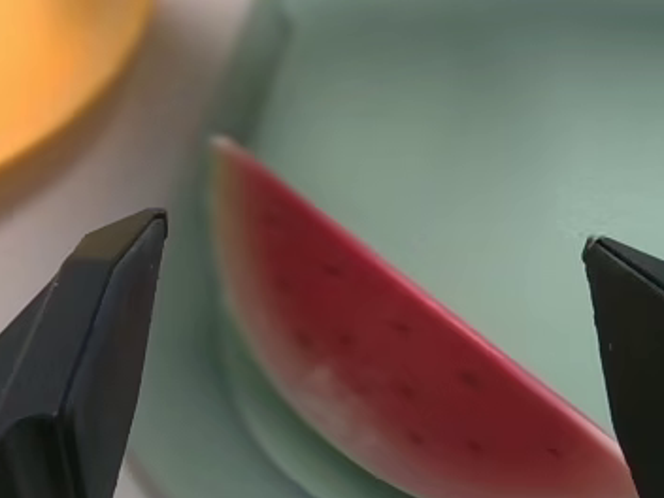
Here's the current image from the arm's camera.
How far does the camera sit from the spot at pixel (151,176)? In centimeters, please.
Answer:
Along the camera's viewing axis, the spot at pixel (151,176) is 26 cm out.
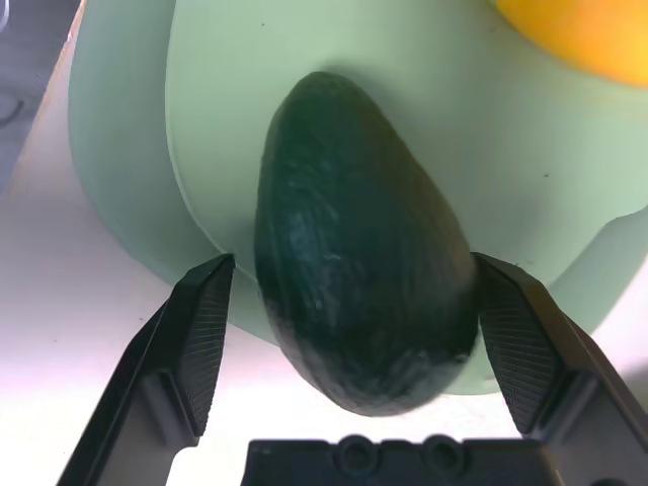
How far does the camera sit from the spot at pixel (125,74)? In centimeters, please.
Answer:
Along the camera's viewing axis, the spot at pixel (125,74) is 13 cm out.
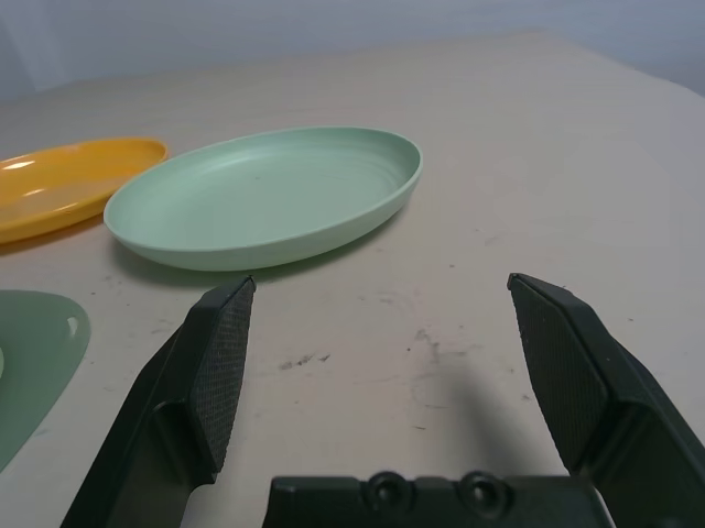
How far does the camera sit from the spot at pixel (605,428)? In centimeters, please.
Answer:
Along the camera's viewing axis, the spot at pixel (605,428) is 8 cm out.
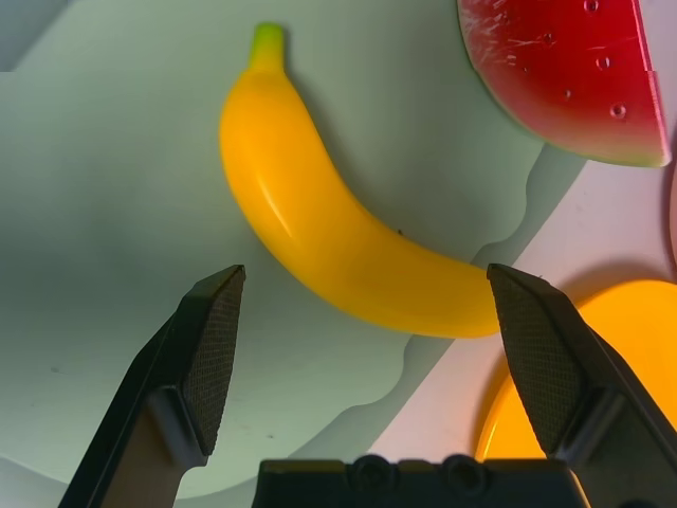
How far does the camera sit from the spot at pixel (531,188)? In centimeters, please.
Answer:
Along the camera's viewing axis, the spot at pixel (531,188) is 20 cm out.
